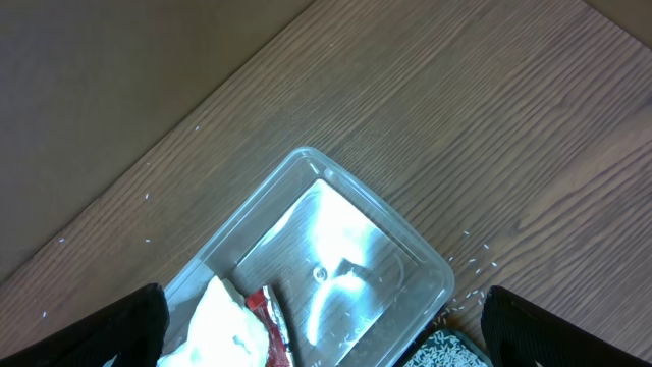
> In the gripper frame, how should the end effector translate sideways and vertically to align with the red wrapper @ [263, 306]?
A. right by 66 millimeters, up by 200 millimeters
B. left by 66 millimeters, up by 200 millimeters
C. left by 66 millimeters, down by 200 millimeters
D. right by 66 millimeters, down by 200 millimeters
C
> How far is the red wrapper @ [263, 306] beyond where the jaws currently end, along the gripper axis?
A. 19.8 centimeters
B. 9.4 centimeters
A
